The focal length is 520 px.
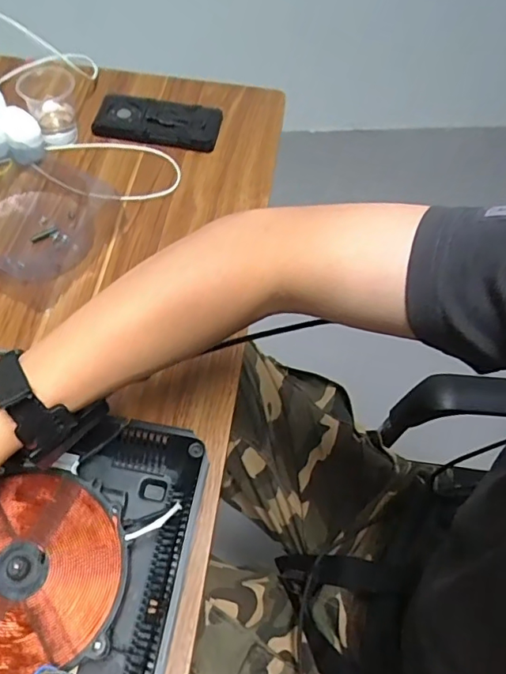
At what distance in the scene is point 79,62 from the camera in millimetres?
826

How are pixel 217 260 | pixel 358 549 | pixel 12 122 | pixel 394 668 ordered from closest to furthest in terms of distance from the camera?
pixel 217 260 → pixel 394 668 → pixel 358 549 → pixel 12 122

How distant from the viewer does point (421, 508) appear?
586mm

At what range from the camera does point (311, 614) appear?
1.805 feet

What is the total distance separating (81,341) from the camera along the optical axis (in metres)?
0.315

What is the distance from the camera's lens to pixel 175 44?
37.83 inches

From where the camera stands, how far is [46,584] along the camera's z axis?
1.218ft

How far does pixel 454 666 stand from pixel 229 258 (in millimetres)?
299

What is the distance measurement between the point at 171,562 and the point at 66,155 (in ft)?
1.848

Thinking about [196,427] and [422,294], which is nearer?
[422,294]

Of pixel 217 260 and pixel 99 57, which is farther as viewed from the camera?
pixel 99 57

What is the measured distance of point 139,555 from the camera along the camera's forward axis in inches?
16.31

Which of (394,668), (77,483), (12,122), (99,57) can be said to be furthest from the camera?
(99,57)

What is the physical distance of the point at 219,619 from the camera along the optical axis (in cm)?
55.0

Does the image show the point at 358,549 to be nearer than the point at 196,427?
No

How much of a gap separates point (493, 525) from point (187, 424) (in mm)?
280

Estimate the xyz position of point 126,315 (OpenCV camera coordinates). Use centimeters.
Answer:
(-7.9, -1.3, 32.1)

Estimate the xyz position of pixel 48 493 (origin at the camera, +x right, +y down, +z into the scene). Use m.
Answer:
(-0.165, 0.126, 0.400)

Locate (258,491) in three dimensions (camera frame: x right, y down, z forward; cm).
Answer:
(0.7, 18.6, 61.1)

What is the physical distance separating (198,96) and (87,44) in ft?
1.366

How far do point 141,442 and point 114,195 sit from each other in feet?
1.092

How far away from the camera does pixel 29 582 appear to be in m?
0.370

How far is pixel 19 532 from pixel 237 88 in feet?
2.162
